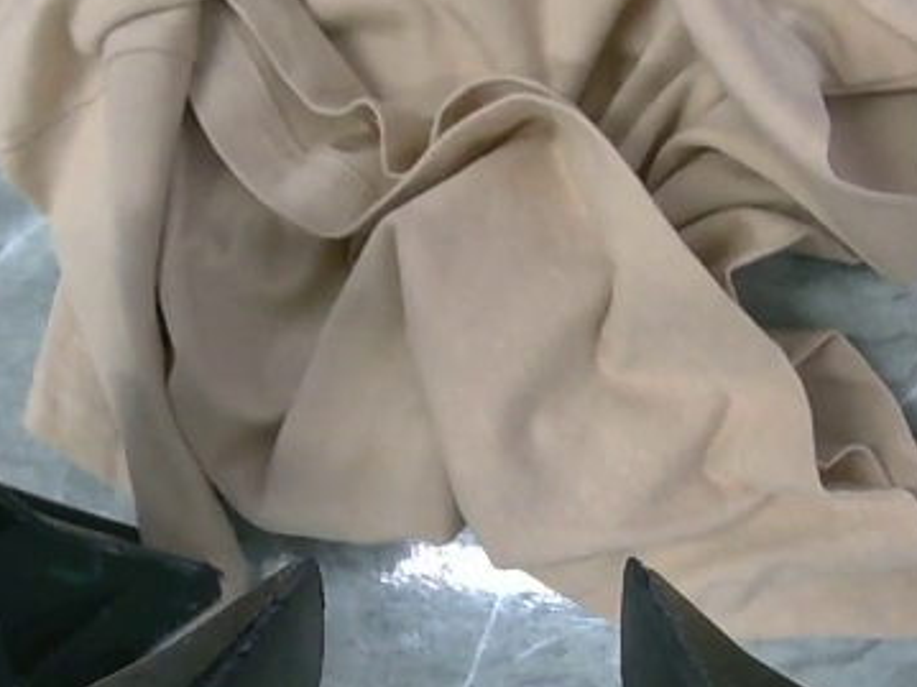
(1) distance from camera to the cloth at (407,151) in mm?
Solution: 279
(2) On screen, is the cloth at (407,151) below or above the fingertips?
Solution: above
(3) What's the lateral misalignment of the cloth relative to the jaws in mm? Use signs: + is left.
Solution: +23
